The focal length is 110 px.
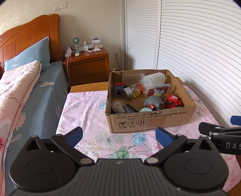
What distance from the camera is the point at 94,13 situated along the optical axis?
3.453 feet

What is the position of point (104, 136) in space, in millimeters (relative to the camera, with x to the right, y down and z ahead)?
(-40, 97, 303)

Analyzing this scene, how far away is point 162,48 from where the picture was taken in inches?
28.13

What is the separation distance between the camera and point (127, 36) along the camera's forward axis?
4.266 ft

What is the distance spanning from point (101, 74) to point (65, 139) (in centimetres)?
119.4

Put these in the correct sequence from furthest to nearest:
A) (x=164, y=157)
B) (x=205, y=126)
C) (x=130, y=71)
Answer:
(x=130, y=71) > (x=205, y=126) > (x=164, y=157)

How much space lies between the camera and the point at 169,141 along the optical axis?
0.097 meters

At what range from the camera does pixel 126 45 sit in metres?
1.392

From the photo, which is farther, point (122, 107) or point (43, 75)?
point (43, 75)

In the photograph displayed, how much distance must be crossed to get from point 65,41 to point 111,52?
660mm

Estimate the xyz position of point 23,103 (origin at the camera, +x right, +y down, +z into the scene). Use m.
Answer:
(-0.632, 0.016, 0.541)

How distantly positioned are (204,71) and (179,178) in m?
0.598

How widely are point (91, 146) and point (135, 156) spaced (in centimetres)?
11.7

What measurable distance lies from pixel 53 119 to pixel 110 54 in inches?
48.08

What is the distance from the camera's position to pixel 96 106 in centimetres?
39.6

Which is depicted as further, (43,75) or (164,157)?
(43,75)

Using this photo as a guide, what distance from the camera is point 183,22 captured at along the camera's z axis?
17.36 inches

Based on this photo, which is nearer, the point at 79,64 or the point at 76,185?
the point at 76,185

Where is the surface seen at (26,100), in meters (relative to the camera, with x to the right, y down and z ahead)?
(-0.634, -0.006, 0.573)

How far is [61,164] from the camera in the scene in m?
0.052

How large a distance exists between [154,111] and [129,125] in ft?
0.239

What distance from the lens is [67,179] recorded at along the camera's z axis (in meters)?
0.042

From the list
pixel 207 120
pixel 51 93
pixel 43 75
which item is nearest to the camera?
pixel 207 120
